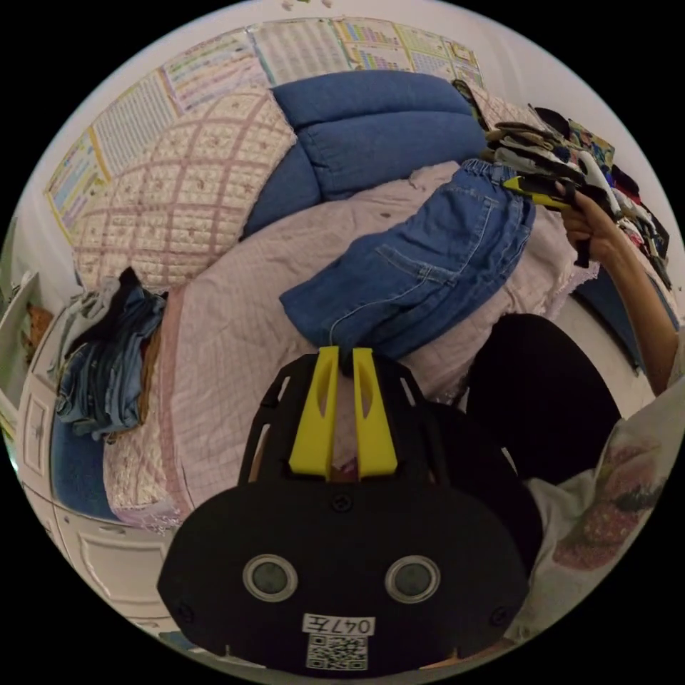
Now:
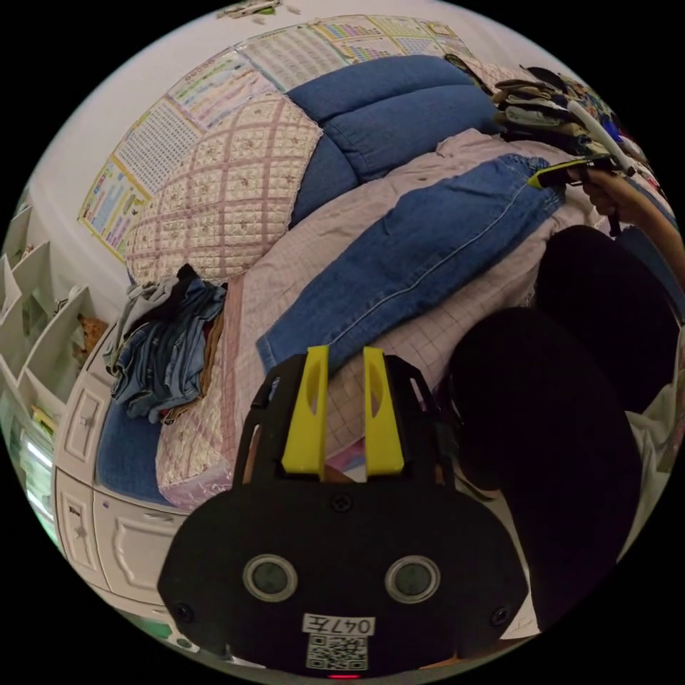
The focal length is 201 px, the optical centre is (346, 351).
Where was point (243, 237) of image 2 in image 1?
[190, 245]
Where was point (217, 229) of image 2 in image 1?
[164, 233]
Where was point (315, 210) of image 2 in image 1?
[269, 224]
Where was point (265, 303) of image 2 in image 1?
[202, 335]
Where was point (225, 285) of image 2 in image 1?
[165, 294]
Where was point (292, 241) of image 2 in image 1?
[239, 259]
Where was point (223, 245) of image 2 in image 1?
[168, 252]
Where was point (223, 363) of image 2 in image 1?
[160, 394]
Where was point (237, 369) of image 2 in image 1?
[173, 410]
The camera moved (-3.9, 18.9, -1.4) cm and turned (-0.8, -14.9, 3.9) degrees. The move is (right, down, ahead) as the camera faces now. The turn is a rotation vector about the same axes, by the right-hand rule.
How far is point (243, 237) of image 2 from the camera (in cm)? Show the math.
Same point in image 1: (190, 245)
Lens distortion: too large to triangulate
Estimated depth ≈ 123.8 cm
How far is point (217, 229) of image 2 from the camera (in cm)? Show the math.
Same point in image 1: (164, 233)
Lens distortion: too large to triangulate
Estimated depth ≈ 115.8 cm
